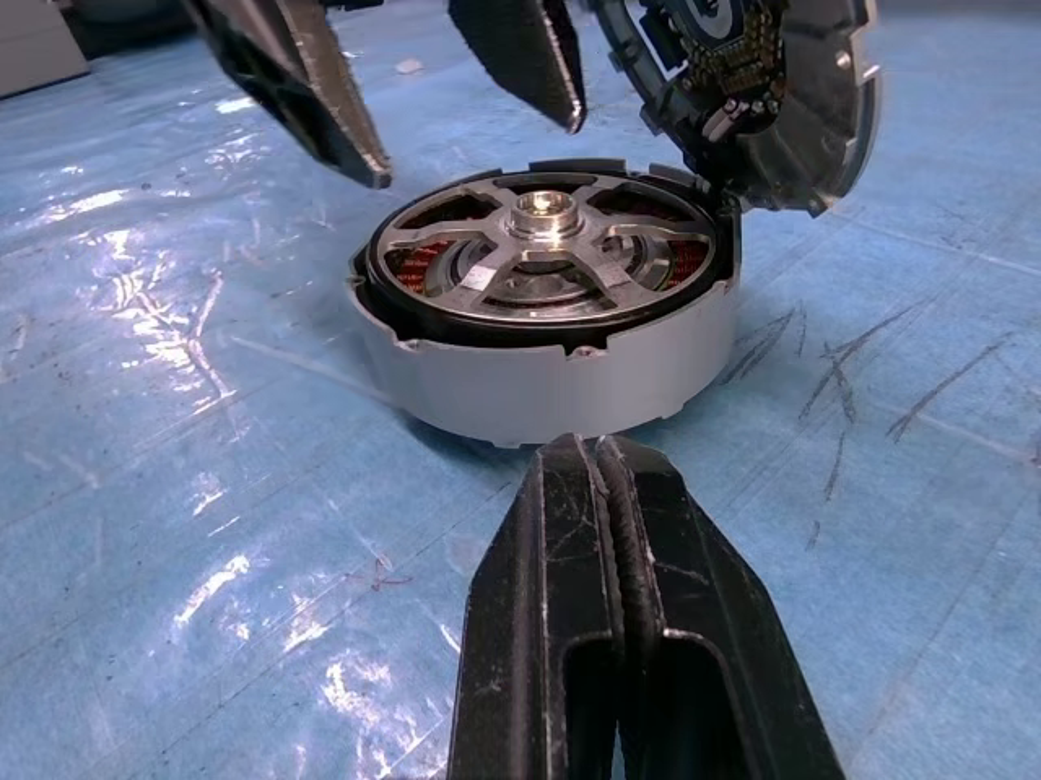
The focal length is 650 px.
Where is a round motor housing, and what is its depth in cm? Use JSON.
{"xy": [544, 301], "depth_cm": 12.6}
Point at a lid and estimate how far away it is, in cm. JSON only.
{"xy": [760, 88], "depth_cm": 12.7}
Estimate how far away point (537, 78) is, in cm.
13.4
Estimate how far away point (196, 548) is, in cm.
13.8
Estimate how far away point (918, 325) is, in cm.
15.9
